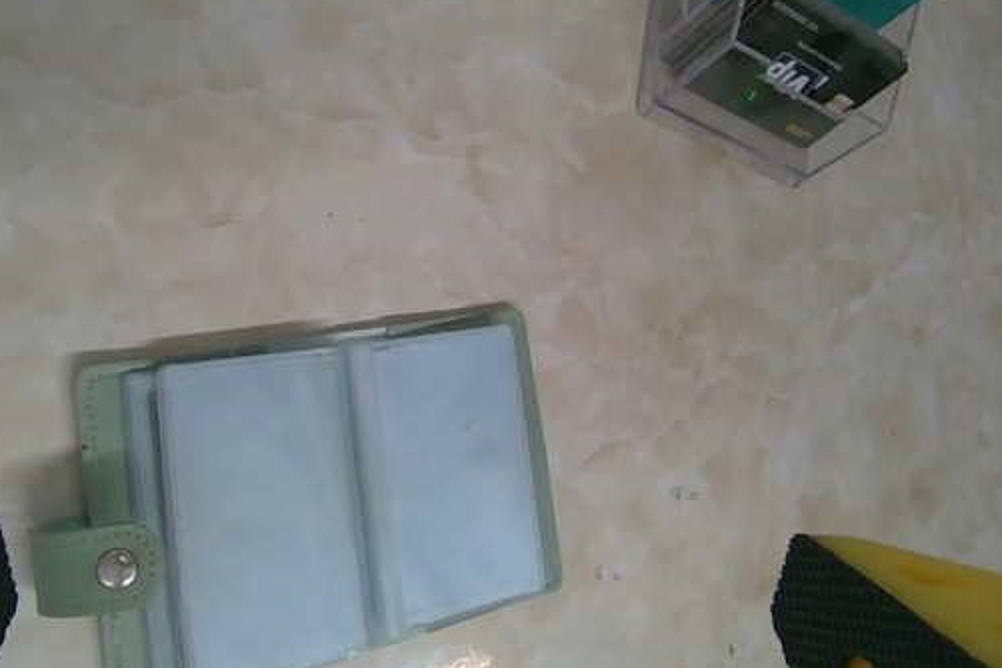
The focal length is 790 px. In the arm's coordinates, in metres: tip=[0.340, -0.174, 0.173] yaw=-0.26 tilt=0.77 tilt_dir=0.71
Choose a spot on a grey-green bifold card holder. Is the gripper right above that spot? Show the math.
Grey-green bifold card holder: at (313, 517)
Going straight down, the gripper lands at: (138, 472)
Gap right in the picture ≈ 0.055 m
Gap up in the picture ≈ -0.015 m
Picture right, in the arm's axes = (cos(yaw), sin(yaw)) = (cos(-0.26), sin(-0.26)) = (0.966, -0.257)
Picture up, in the arm's axes = (-sin(yaw), cos(yaw)) = (0.257, 0.966)
Move = gap right · picture right + gap up · picture up = 0.055 · (0.966, -0.257) + (-0.015) · (0.257, 0.966) = (0.049, -0.029) m
Target = tip + move = (0.340, -0.174) + (0.049, -0.029) = (0.389, -0.203) m
Distance to move = √(0.049² + (-0.029)²) = 0.057 m
Lined up (within 0.02 m)? 0.057 ≥ 0.02, so no
